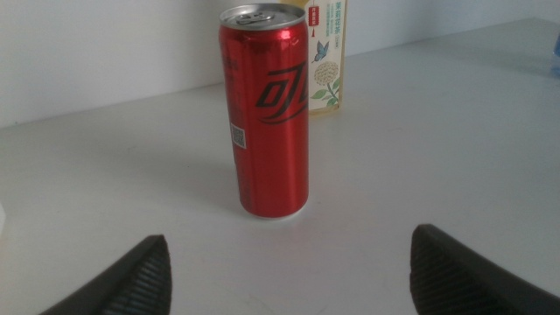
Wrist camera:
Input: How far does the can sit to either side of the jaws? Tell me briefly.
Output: Close to 0.4 inches to the left.
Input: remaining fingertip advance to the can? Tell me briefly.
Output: Around 5.6 inches to go.
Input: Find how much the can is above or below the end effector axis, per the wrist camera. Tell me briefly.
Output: 0.5 inches up in the wrist view.
